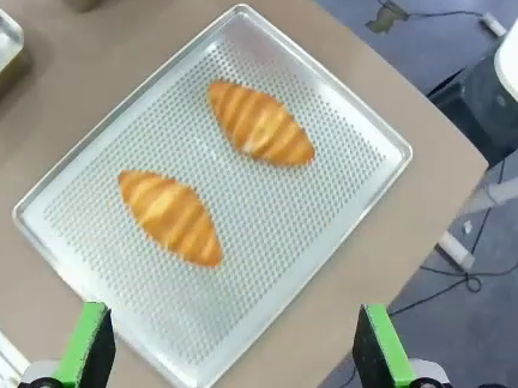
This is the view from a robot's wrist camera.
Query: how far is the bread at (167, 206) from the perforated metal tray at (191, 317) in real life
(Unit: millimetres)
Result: 132 mm
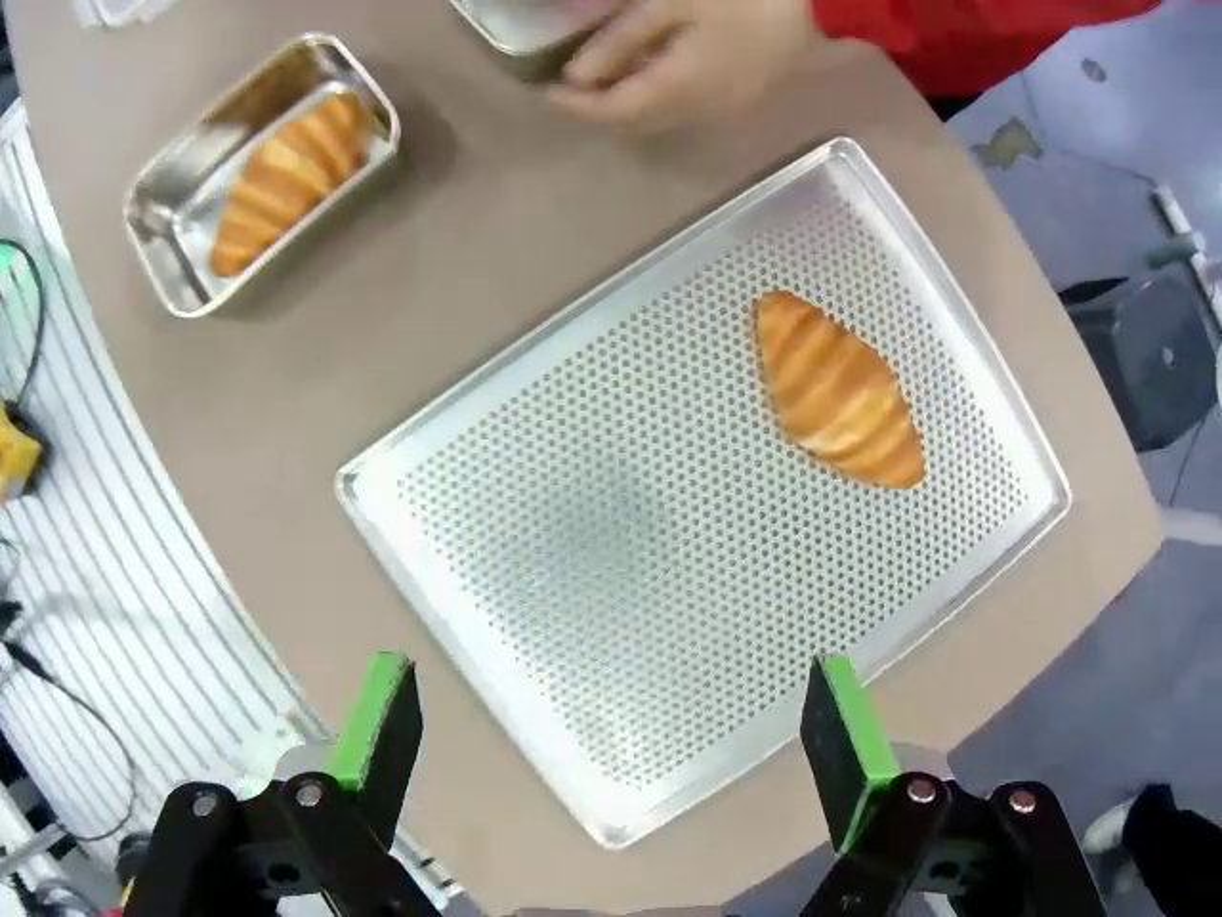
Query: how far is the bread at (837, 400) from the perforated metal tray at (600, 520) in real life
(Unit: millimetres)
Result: 159 mm
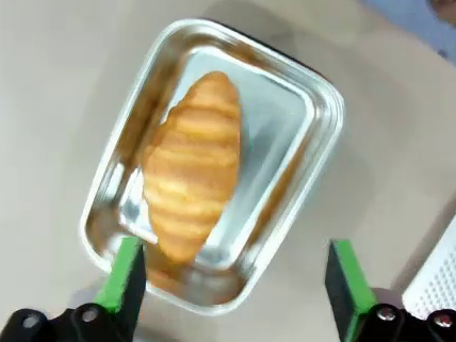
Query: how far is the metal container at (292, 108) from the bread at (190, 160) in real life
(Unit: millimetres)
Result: 85 mm
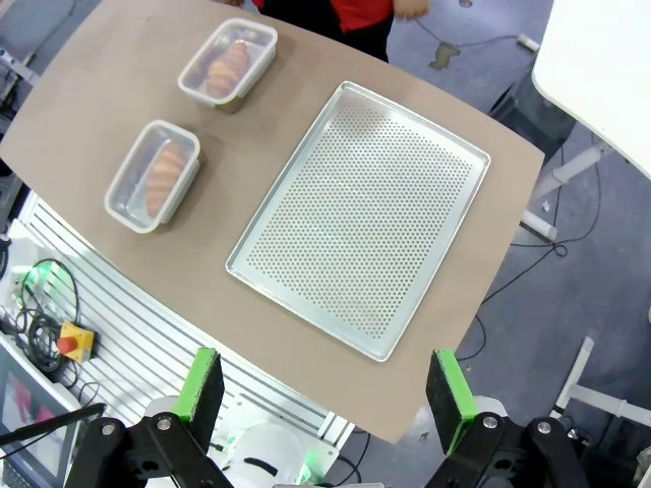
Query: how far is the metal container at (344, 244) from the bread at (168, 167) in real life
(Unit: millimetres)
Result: 336 mm
